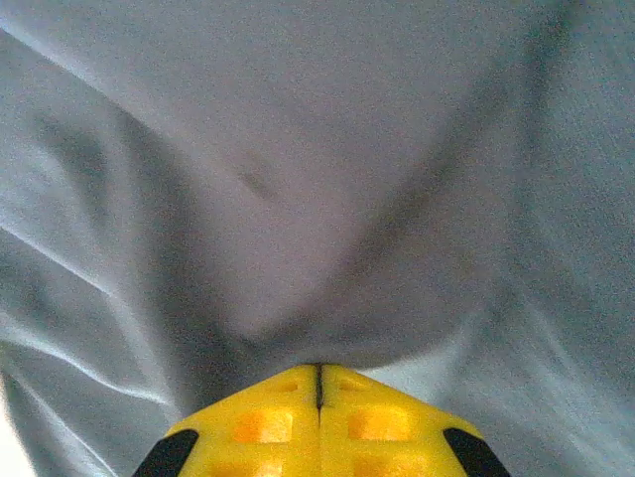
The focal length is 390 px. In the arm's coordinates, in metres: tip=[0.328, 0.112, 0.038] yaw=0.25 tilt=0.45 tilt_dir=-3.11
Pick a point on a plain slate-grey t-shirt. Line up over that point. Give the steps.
Plain slate-grey t-shirt: at (252, 189)
Where the gripper would land: (358, 327)
Offset right in the picture: about -0.034 m
Offset up in the picture: about 0.039 m
Picture right, in the arm's axes = (cos(yaw), sin(yaw)) = (cos(0.25), sin(0.25)) = (0.969, 0.247)
Picture up, in the arm's axes = (-sin(yaw), cos(yaw)) = (-0.247, 0.969)
Move = offset right * picture right + offset up * picture up = -0.034 * (0.969, 0.247) + 0.039 * (-0.247, 0.969) = (-0.043, 0.029) m
New position = tip + move = (0.328, 0.112) + (-0.043, 0.029) = (0.285, 0.141) m
Distance to move = sqrt((-0.043)^2 + 0.029^2) = 0.052 m
Lined up before moving (within 0.02 m)? 0.052 >= 0.02, so no
